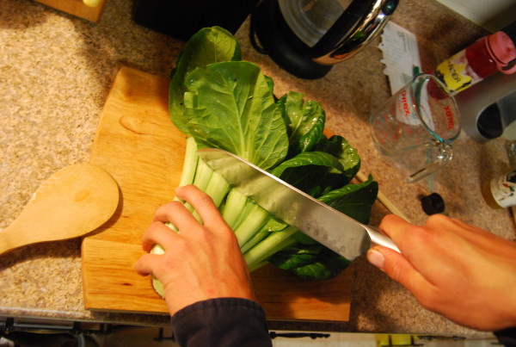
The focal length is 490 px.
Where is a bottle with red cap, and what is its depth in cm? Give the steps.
Position in the image: (478, 62)
Endpoints: (440, 79), (514, 45)
Size in the image = √((514 - 440)² + (79 - 45)²) = 81 px
Physical size ≈ 12.8 cm
Depth = focal length × physical size / size in the image = 490 × 12.8 / 81 = 77.4 cm
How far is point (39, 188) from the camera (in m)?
0.47
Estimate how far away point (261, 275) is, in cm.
55.1
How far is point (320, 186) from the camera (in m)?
0.52
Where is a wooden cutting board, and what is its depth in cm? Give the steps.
Position in the image: (151, 187)
Endpoints: (97, 130), (270, 319)
Size in the image = √((270 - 97)² + (319 - 130)²) = 256 px
Physical size ≈ 27.8 cm
Depth = focal length × physical size / size in the image = 490 × 27.8 / 256 = 53.2 cm
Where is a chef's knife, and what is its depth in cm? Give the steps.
Position in the image: (296, 207)
Endpoints: (198, 151), (397, 250)
Size in the image = √((397 - 198)² + (250 - 151)²) = 222 px
Physical size ≈ 21.8 cm
Depth = focal length × physical size / size in the image = 490 × 21.8 / 222 = 48.1 cm
